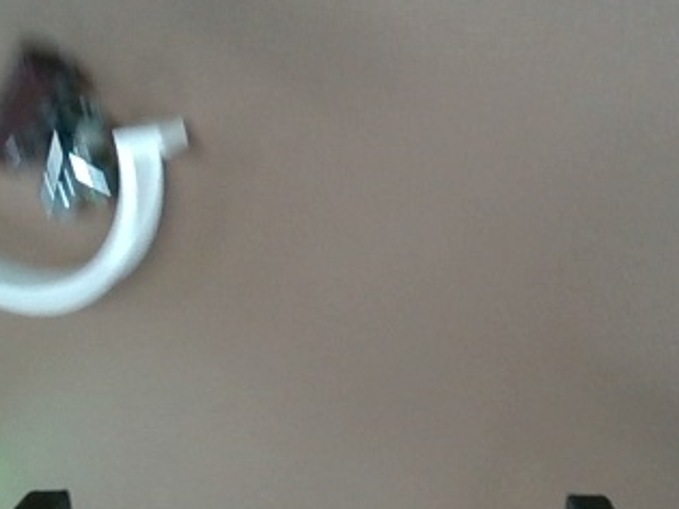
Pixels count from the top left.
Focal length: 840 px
Comparing the point at (615, 31) with the point at (294, 227), the object at greater depth is the point at (294, 227).
Looking through the camera, the point at (188, 346) is about 18.3 in away.
Looking through the camera, the point at (197, 106) is about 16.0 in away.
From the viewpoint of this photo, the point at (503, 33) is 13.8 in away.
The distance from the camera to the point at (106, 100) is 16.6 in.
The point at (326, 20) has a depth from the camera of 14.6 in.
The point at (188, 346) lies at a distance from the point at (326, 20) of about 7.7 in.
